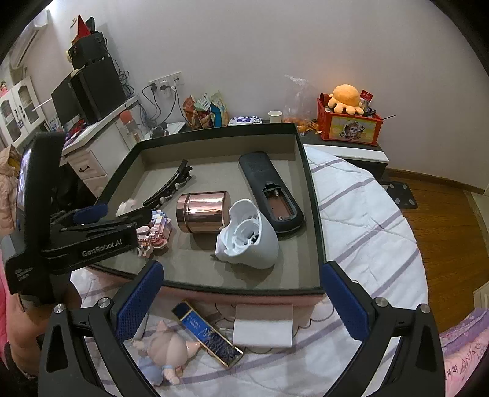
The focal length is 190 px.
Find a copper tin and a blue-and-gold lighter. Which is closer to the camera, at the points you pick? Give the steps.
Copper tin: at (205, 210), depth ≈ 18.6 cm
Blue-and-gold lighter: at (208, 336), depth ≈ 13.9 cm
Compare the depths: 13.9 < 18.6
Closer to the camera: blue-and-gold lighter
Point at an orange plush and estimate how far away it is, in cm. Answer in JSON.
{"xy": [346, 96], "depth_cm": 66.8}
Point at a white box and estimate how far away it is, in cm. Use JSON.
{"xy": [263, 327], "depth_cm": 13.3}
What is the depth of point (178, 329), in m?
0.155
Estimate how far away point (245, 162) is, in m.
0.273
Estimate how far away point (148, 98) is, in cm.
97.8
